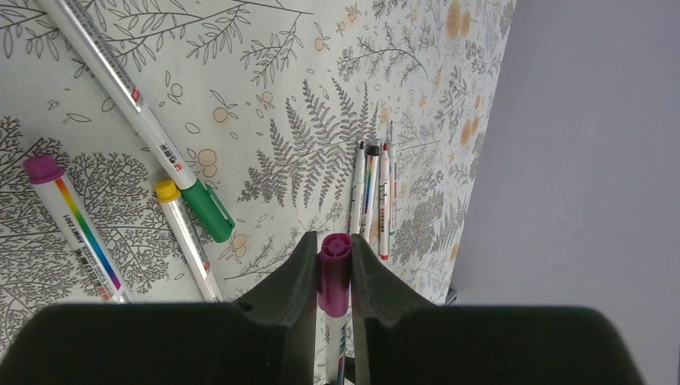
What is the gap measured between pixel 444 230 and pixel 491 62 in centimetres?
27.6

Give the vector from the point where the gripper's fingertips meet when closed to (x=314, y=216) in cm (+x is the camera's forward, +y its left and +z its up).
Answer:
(12.5, 1.9, 0.3)

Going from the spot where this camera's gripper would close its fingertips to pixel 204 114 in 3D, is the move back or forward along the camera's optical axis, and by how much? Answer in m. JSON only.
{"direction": "forward", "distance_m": 0.027}

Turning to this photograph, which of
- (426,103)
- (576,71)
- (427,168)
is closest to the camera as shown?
(426,103)

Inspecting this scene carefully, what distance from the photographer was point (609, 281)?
0.580 metres

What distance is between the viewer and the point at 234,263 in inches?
8.63

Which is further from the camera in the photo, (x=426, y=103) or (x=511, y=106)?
(x=511, y=106)

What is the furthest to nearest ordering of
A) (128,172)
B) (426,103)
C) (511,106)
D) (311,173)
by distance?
(511,106) > (426,103) > (311,173) > (128,172)

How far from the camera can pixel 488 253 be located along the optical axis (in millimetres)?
697

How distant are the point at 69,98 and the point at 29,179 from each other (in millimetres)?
33

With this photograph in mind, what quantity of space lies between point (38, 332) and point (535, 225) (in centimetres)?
71.8

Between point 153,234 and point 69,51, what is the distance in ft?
0.282

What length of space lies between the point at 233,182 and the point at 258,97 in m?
0.052

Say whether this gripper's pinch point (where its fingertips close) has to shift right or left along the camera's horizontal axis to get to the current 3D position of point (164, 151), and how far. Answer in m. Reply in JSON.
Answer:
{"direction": "left", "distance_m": 0.078}

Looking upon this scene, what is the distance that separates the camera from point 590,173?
571 mm

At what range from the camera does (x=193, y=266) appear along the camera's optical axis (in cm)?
18.5

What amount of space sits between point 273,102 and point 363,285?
15.4 centimetres

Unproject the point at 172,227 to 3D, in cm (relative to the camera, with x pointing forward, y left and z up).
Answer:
(17.1, 8.4, -1.6)

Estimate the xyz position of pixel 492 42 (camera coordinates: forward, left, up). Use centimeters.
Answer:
(51.7, -22.8, 23.2)

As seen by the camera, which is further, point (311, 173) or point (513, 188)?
point (513, 188)

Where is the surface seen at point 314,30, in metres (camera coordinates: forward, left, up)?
(0.222, 0.017, 0.107)

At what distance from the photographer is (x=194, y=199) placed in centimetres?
17.3

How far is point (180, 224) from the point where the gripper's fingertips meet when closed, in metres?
0.081

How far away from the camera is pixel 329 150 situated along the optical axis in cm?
26.8

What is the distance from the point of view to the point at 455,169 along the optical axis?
0.530 meters

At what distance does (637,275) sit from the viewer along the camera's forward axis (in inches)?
21.93

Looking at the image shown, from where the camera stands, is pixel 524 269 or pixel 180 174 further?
pixel 524 269
